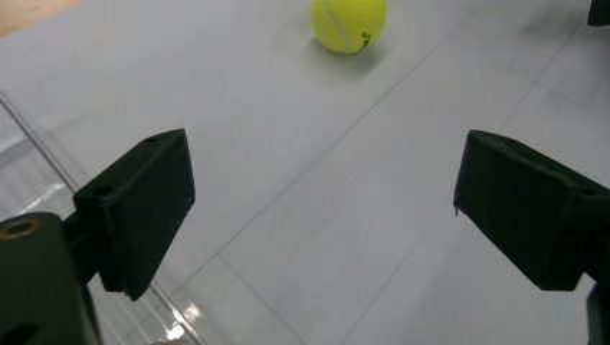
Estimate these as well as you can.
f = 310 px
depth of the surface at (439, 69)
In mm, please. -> 293
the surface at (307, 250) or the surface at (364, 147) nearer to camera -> surface at (307, 250)
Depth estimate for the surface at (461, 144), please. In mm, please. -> 252
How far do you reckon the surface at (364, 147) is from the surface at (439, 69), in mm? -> 122
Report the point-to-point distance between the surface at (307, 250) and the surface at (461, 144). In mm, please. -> 154
